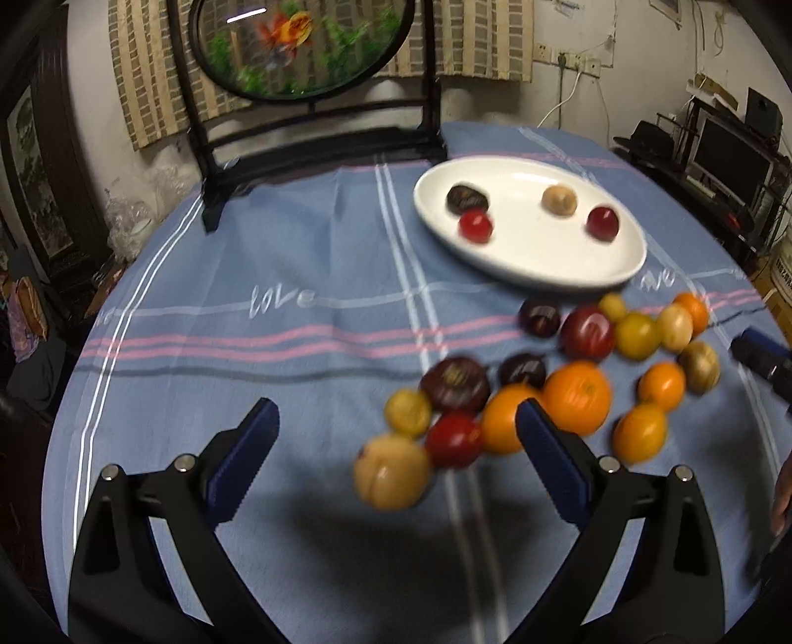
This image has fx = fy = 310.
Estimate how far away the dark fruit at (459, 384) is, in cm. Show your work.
Actual size ≈ 4.1 cm
Edge pixels: (420, 382), (489, 386)
Size in pixels = sqrt((489 - 420)^2 + (386 - 382)^2) = 69 px
Distance from the camera = focal length * actual size / size in pixels = 310 * 4.1 / 69 = 18.4 cm
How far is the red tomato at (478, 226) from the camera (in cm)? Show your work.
Actual size ≈ 3.1 cm
Edge pixels: (460, 217), (491, 233)
Size in pixels = sqrt((491 - 460)^2 + (233 - 217)^2) = 35 px
Distance from the camera = focal length * actual size / size in pixels = 310 * 3.1 / 35 = 27.5 cm
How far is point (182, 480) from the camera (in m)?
0.06
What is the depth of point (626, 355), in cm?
18.0
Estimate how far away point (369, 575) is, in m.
0.11
